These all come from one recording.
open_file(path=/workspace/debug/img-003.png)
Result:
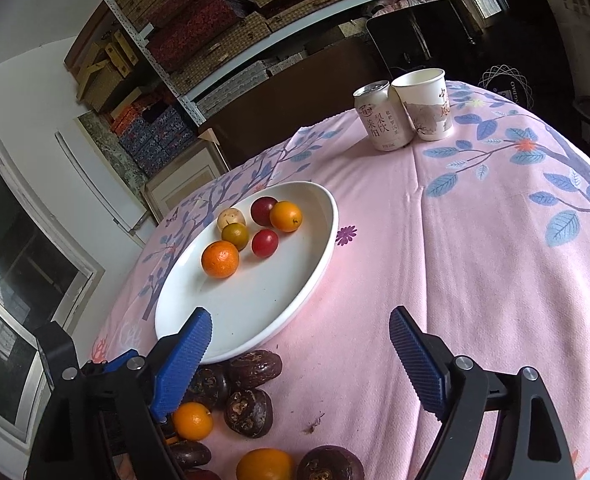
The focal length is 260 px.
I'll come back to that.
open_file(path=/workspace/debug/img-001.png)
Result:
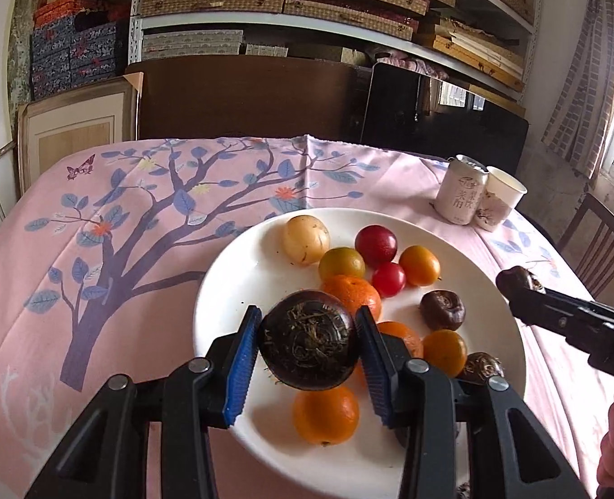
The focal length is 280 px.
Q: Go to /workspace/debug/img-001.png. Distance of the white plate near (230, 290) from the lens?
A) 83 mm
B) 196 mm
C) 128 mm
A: B
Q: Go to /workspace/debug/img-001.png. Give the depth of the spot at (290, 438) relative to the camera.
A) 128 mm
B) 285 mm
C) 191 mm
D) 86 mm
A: A
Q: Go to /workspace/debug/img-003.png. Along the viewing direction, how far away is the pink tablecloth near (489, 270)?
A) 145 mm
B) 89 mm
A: A
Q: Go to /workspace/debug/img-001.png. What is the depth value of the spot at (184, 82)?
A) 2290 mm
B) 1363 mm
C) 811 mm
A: C
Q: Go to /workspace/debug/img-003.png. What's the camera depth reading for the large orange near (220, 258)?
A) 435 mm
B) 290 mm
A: B
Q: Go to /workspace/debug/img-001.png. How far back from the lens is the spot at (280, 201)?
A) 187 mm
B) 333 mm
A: B
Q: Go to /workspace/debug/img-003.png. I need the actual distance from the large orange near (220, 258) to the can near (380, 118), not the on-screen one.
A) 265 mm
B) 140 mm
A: A
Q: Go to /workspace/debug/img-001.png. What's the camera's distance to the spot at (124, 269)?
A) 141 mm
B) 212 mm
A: B
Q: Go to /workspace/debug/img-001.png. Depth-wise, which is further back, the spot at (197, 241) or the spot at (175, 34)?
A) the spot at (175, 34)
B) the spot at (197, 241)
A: A
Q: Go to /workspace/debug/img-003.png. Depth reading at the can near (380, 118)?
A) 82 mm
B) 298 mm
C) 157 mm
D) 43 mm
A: B
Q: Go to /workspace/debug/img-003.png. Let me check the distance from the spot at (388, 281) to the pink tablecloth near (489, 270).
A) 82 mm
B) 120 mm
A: A
